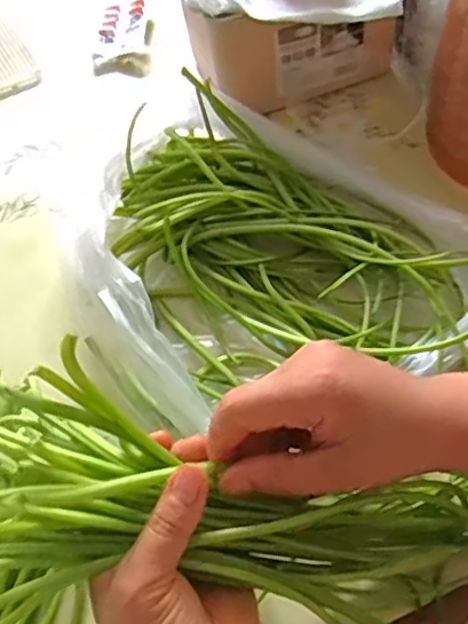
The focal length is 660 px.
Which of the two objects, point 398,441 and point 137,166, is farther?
point 137,166

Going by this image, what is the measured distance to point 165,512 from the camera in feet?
0.98

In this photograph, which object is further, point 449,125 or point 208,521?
point 449,125

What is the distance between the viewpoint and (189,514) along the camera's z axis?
0.979ft

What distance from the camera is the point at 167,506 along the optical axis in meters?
0.30

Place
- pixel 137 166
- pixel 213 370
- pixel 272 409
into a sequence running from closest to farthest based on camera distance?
1. pixel 272 409
2. pixel 213 370
3. pixel 137 166

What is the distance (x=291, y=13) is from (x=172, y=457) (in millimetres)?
331

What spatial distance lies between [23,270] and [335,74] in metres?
0.30

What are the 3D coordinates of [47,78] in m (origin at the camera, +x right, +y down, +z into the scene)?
(-0.162, -0.207, 0.639)

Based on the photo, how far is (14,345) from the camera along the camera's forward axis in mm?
490

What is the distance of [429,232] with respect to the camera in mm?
475

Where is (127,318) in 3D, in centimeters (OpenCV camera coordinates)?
(-6.1, 0.5, 41.1)

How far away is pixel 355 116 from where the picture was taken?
0.57 meters

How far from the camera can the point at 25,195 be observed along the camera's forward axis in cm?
56.6

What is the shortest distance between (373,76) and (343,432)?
1.273 feet

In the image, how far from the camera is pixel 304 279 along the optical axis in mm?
482

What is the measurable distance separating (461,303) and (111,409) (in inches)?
10.26

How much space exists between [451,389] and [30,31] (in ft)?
1.79

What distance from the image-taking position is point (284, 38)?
529mm

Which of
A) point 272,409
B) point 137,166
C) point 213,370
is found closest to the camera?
point 272,409

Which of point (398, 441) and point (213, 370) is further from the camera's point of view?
point (213, 370)

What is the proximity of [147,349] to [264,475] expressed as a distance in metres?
0.13

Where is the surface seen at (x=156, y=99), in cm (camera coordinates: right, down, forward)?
(-6.5, -18.5, 61.2)
